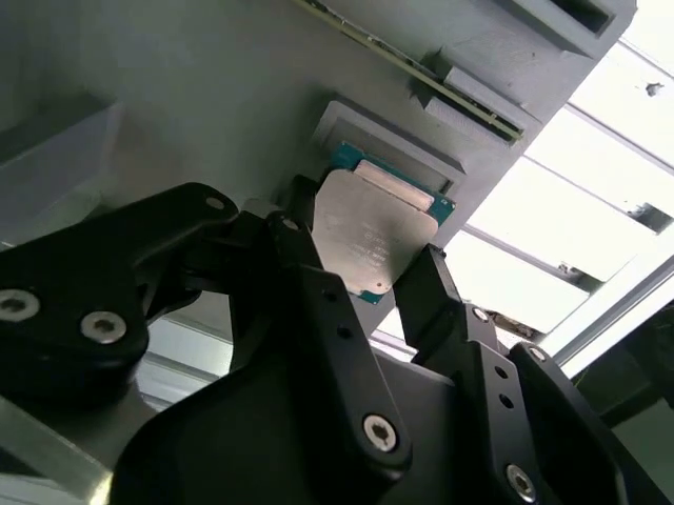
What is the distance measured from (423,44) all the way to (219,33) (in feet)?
0.228

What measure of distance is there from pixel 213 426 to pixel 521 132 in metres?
0.122

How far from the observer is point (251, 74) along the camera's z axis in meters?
0.148

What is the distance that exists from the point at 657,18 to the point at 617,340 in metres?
0.155

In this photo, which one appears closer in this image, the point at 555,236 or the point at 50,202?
the point at 50,202

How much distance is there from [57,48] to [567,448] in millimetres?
196

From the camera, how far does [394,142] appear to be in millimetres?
148

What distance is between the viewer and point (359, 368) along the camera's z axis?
7.4 cm

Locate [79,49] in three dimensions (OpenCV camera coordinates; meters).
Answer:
(-0.090, -0.070, 0.145)

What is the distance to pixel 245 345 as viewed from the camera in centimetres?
9.9

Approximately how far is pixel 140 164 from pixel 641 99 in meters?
0.196

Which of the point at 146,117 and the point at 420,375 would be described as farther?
the point at 146,117

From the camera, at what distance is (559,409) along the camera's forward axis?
0.098 metres

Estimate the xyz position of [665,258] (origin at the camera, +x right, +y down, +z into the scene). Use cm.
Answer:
(15.2, 0.4, 19.0)

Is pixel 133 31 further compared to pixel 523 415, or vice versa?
pixel 133 31

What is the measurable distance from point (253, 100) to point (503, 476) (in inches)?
5.44

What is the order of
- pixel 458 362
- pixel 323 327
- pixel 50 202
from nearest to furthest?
pixel 323 327, pixel 458 362, pixel 50 202

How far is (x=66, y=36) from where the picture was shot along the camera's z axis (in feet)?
0.469

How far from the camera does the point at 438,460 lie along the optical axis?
0.237 ft

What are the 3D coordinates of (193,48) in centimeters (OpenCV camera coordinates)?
(-4.9, -7.0, 14.4)

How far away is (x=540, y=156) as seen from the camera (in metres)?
0.168

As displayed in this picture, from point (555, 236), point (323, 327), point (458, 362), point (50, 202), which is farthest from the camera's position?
point (555, 236)

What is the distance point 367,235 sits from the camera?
147 mm
